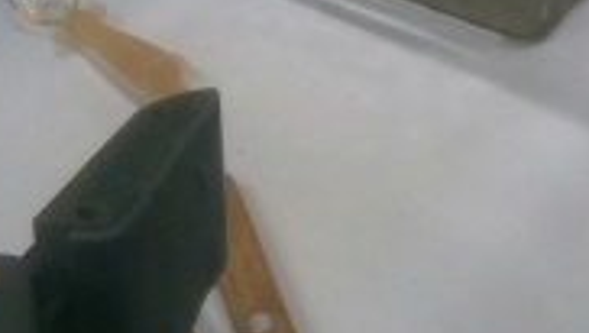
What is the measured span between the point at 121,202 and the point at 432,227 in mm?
151

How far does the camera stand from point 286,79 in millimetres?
277

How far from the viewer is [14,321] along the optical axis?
0.214ft

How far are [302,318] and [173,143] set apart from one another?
127mm

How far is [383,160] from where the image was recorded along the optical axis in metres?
0.237

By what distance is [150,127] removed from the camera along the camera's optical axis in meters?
0.091

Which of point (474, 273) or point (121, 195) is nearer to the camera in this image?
point (121, 195)

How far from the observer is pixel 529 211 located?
0.209 metres

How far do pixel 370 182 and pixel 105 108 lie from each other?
120 millimetres

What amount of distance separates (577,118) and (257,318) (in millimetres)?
123

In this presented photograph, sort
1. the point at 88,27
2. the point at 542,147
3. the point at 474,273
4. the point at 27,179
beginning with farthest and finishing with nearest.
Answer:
the point at 88,27, the point at 27,179, the point at 542,147, the point at 474,273

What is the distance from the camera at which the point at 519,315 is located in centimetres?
18.8

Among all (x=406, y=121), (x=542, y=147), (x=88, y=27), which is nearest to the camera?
(x=542, y=147)

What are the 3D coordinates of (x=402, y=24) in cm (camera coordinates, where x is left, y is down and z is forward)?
(-4.5, -5.8, 28.2)

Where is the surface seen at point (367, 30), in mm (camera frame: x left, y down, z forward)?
(-30, -56, 285)

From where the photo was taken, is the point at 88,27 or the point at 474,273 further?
the point at 88,27

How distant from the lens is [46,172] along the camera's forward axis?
0.895 feet

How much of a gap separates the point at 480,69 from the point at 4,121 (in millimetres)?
192

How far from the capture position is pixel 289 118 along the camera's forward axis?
26.1 cm

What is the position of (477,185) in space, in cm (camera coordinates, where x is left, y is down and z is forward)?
(-5.8, 0.6, 22.0)

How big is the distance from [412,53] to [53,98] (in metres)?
0.150

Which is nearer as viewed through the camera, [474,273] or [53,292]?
[53,292]

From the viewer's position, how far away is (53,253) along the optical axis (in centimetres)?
7.2
